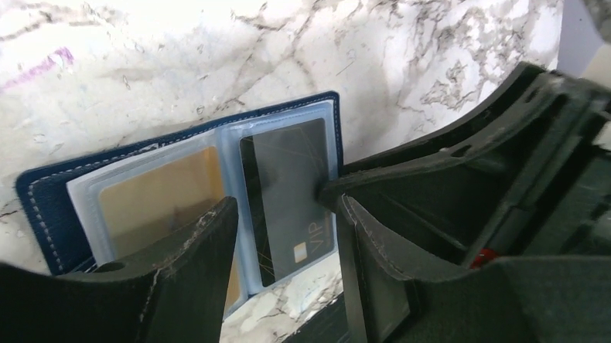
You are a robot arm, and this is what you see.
Q1. Is the gold card at (161, 199) right of the gripper or left of it?
A1. left

Q2. How deep is the dark card at (281, 153) relative to the fingertips, in the gripper's pointing direction?
A2. 3 centimetres

